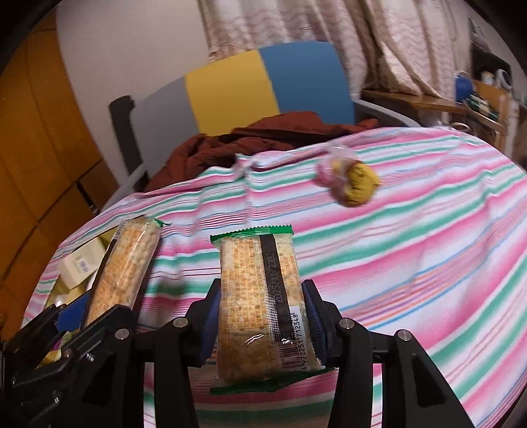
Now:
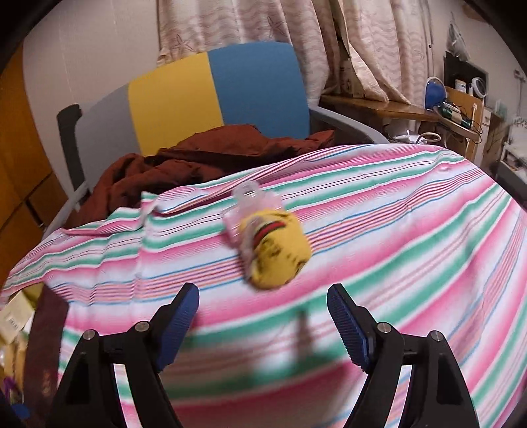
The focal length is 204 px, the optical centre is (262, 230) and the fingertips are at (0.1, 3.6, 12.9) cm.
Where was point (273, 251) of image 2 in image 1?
[362, 173]
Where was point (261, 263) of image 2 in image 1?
[354, 182]
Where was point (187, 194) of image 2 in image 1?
[277, 155]
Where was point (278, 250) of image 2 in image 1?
[365, 174]
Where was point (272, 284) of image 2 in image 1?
[358, 201]
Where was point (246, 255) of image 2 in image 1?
[342, 181]
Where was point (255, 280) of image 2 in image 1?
[348, 197]
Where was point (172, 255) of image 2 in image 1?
[275, 192]
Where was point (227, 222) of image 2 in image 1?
[321, 167]
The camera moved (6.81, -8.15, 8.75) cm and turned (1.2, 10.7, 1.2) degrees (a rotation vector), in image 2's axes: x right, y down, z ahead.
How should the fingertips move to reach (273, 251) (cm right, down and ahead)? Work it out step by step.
Match in image 1: (362, 173)
Lens distortion: too large to triangulate
Depth ≈ 15.4 cm
Right of the camera = (x − centre x) × depth / focal length = (273 − 262) × 15.4 / 204 = 0.8 cm
Down from the camera = (y − centre y) × depth / focal length = (251 − 230) × 15.4 / 204 = 1.6 cm
Offset = (right, down, depth) − fingertips = (0.8, 1.6, 15.4) − (0.1, 3.6, 12.9) = (0.7, -2.0, 2.5) cm
If I closed now, would that point be between the fingertips? no
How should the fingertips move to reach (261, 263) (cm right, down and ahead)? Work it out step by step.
Match in image 1: (354, 182)
Lens distortion: too large to triangulate
Depth ≈ 16.1 cm
Right of the camera = (x − centre x) × depth / focal length = (261 − 262) × 16.1 / 204 = -0.1 cm
Down from the camera = (y − centre y) × depth / focal length = (263 − 230) × 16.1 / 204 = 2.6 cm
Offset = (right, down, depth) − fingertips = (-0.1, 2.6, 16.1) − (0.1, 3.6, 12.9) = (-0.2, -1.0, 3.2) cm
If I closed now, would that point be between the fingertips? no
